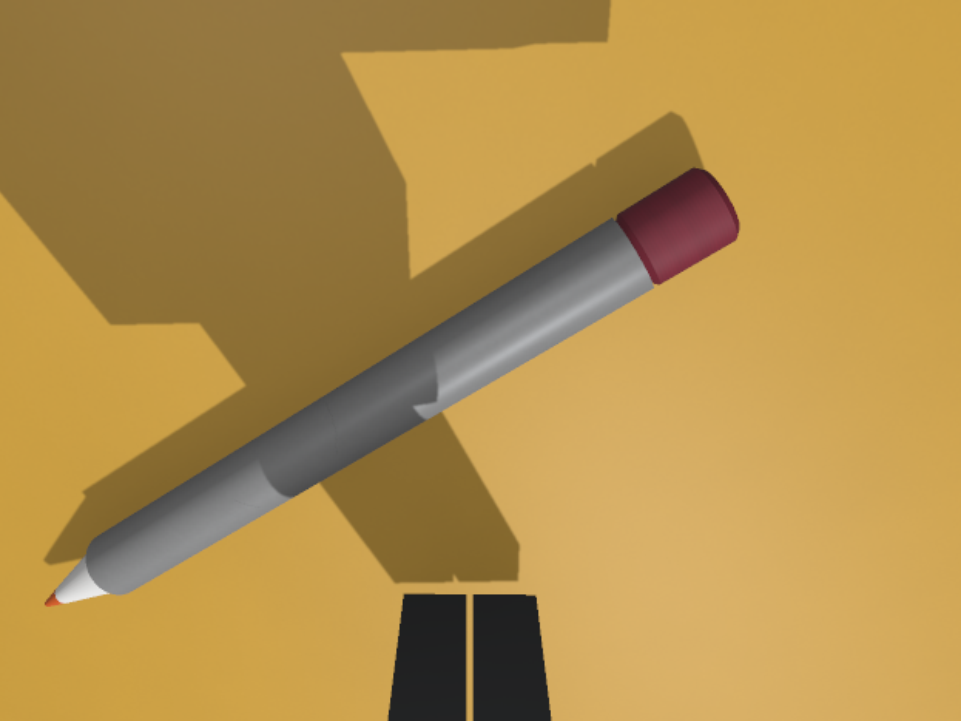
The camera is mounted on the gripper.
To face the marker head-on, the hand should translate 0.8 cm left and 5.2 cm up.
Pointing the fingers straight at the surface at (907, 468) calls for a shift of 8.1 cm right and 2.8 cm up.
Measured at the fingertips, my distance to the surface at (841, 462) is 7.5 cm.
The surface at (930, 198) is located 10.5 cm from the end effector's fingertips.
